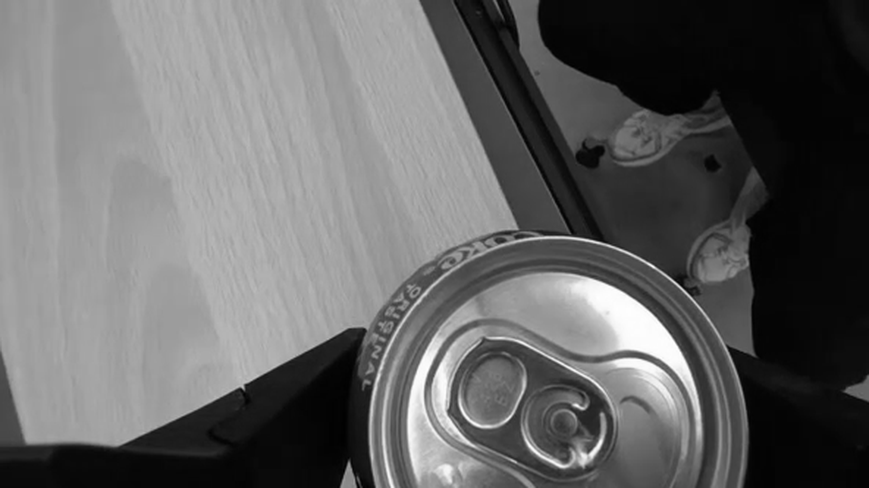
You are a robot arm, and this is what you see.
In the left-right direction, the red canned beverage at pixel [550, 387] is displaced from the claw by 0.3 cm to the right.
